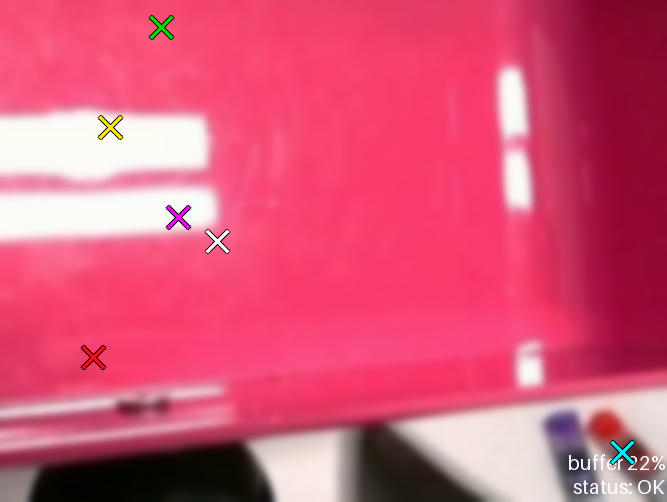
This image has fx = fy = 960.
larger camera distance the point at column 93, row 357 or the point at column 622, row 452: the point at column 622, row 452
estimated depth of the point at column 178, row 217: 0.13 metres
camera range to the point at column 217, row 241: 0.13 metres
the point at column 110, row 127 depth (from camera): 0.13 metres
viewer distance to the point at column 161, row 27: 0.13 metres
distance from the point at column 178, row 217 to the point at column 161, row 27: 0.03 metres
